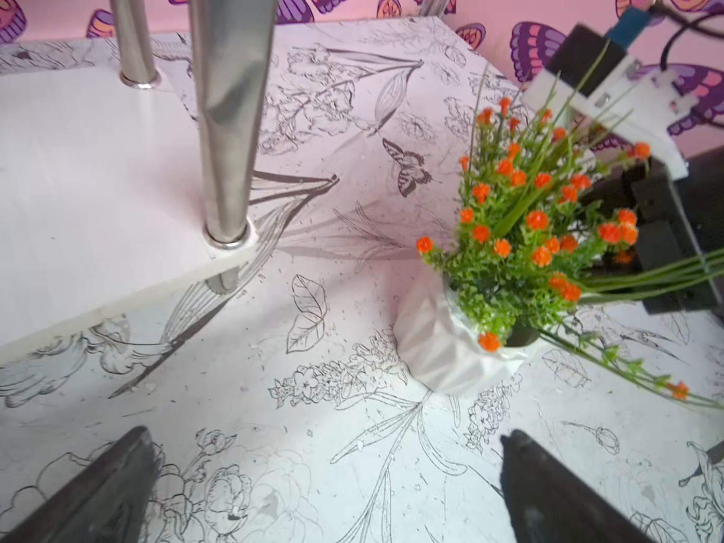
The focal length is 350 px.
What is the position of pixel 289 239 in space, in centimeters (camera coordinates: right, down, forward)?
(-6.9, -2.8, 31.6)

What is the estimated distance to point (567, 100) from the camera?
0.21 m

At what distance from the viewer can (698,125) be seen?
0.52 m

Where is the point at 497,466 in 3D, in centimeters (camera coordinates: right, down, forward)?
(10.0, 13.7, 28.3)

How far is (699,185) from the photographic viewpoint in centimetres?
19.1

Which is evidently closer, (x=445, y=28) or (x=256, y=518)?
(x=256, y=518)

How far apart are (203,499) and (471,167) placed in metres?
0.26

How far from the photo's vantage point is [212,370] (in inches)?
9.48

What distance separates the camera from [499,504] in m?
0.27

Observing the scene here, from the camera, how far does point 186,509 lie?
0.20 metres

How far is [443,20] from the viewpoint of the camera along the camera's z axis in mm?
716

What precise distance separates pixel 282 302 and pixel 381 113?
0.30m

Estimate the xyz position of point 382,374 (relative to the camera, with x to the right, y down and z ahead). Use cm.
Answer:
(1.4, 7.6, 28.5)

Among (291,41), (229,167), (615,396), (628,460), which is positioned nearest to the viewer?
(229,167)

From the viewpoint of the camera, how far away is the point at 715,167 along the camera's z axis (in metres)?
0.19

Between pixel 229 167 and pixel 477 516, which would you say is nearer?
pixel 229 167

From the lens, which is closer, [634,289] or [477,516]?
[634,289]

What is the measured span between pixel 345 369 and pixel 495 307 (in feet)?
0.40

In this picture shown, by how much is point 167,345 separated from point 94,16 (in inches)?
15.65

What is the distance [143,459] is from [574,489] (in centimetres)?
9.8

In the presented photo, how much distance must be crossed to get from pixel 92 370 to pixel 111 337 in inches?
0.88

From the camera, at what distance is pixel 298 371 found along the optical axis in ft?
0.86

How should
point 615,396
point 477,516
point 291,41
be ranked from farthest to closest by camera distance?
point 291,41 → point 615,396 → point 477,516
